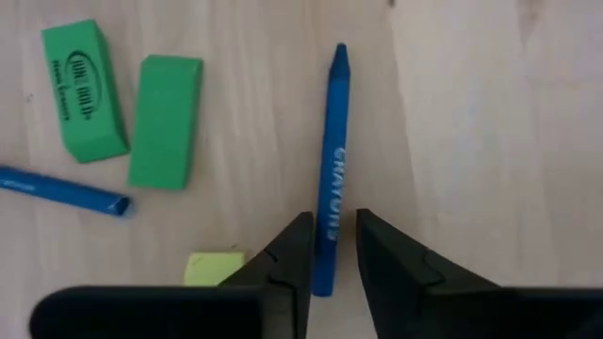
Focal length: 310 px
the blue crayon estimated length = 8.8 cm
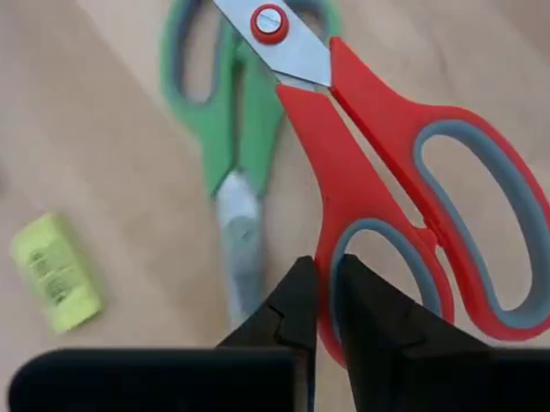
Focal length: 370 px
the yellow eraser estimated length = 4.9 cm
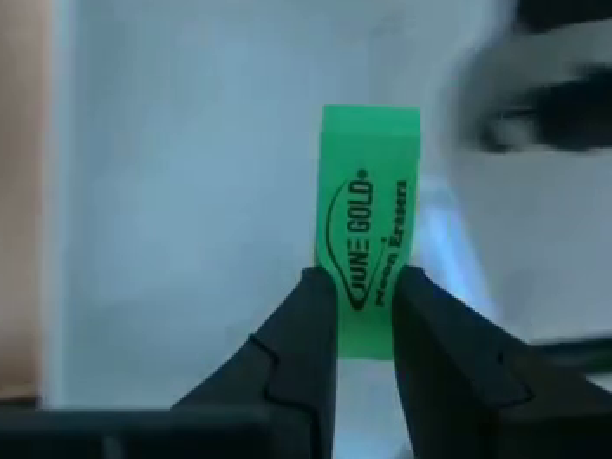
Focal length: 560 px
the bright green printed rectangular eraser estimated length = 4.6 cm
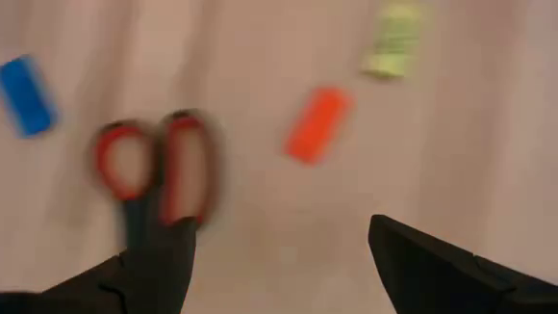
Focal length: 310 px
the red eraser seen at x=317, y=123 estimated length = 5.0 cm
